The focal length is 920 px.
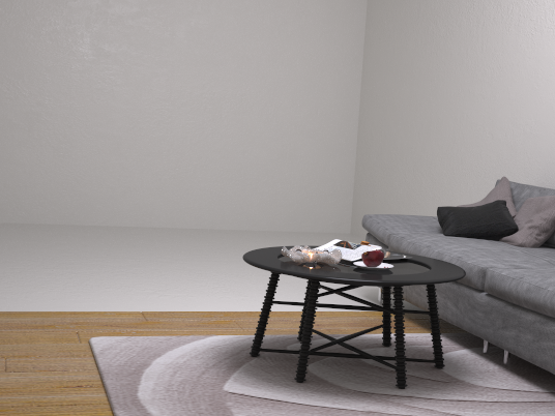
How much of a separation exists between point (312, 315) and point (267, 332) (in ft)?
2.94

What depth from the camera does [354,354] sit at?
3.95 meters

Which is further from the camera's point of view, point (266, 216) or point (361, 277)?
point (266, 216)

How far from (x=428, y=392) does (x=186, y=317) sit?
5.11ft

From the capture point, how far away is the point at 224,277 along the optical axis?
6017 millimetres

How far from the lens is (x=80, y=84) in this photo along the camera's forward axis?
817cm

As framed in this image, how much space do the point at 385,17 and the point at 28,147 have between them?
11.1 feet

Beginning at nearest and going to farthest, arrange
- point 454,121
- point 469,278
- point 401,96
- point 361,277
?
point 361,277 < point 469,278 < point 454,121 < point 401,96

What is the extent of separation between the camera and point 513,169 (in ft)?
19.9

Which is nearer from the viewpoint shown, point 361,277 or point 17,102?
point 361,277

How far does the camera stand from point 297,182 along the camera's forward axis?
8806 mm

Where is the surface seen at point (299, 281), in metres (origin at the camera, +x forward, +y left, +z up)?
(6.03, -0.15, -0.48)

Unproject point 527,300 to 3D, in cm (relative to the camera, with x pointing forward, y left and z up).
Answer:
(372, -102, -38)

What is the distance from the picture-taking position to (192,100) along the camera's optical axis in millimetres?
8454

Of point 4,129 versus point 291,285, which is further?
point 4,129

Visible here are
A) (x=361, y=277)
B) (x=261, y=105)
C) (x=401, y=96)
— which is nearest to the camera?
(x=361, y=277)

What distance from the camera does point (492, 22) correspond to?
252 inches

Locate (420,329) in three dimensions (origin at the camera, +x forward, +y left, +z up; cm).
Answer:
(474, -74, -62)

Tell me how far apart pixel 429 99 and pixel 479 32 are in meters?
0.93

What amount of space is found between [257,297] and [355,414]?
221 cm

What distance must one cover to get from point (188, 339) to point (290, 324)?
672 millimetres

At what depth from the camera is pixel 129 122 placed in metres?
8.32

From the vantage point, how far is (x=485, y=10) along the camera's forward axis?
21.4ft
